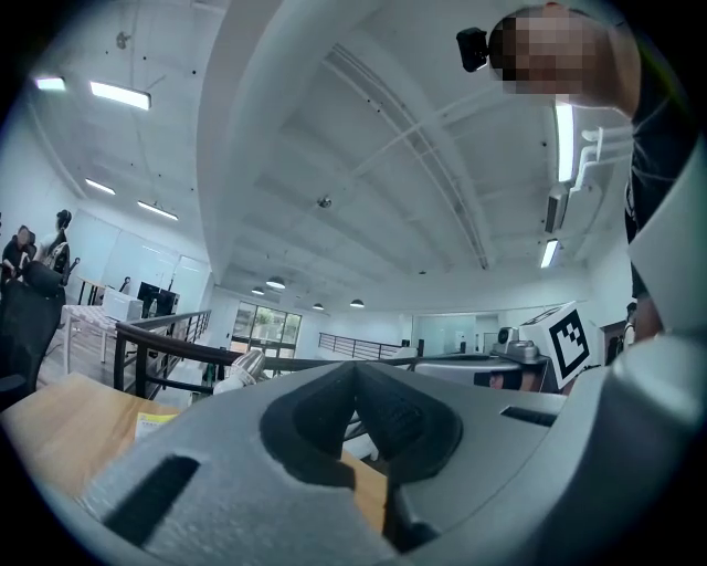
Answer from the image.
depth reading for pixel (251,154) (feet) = 6.8
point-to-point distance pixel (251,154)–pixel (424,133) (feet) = 8.5
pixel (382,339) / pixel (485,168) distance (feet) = 20.0
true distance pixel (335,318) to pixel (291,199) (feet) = 16.8
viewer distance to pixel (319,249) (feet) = 17.1
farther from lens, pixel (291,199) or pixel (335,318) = pixel (335,318)
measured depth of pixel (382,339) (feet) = 20.8
